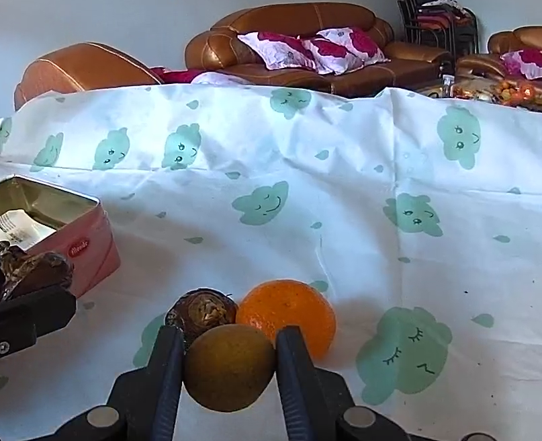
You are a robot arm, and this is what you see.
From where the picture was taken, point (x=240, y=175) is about 39 cm away.
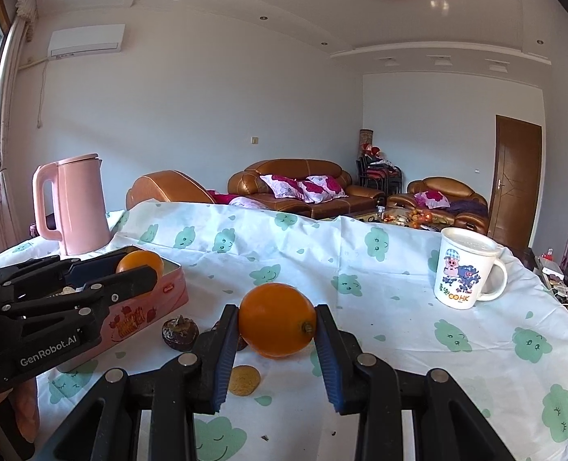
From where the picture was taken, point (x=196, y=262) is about 40 cm away.
